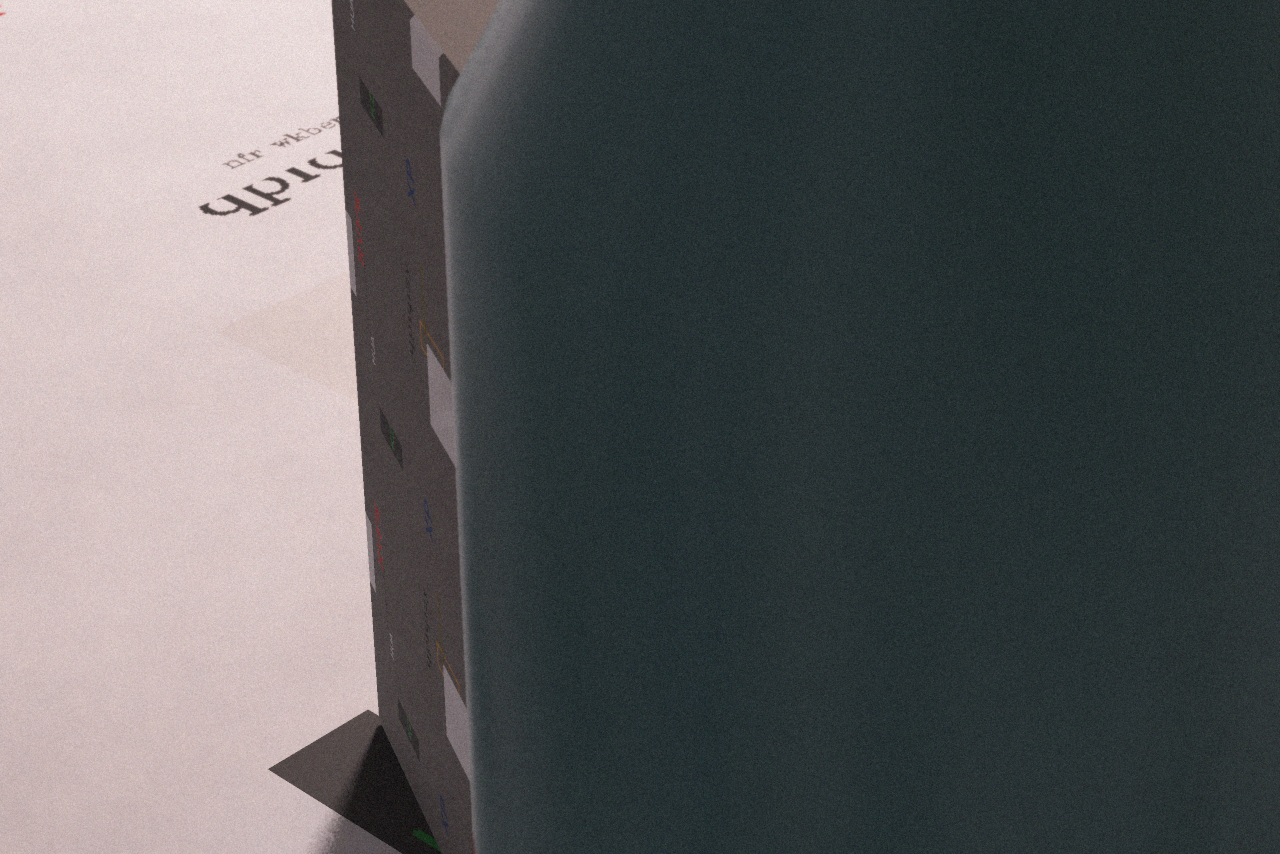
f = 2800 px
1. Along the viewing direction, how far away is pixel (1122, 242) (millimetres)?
Pixel (1122, 242) appears at a camera distance of 208 mm.
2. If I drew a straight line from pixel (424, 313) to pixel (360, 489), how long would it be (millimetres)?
The actual distance between pixel (424, 313) and pixel (360, 489) is close to 184 mm.
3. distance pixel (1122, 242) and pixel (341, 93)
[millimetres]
Between pixel (1122, 242) and pixel (341, 93), the distance is 295 mm.
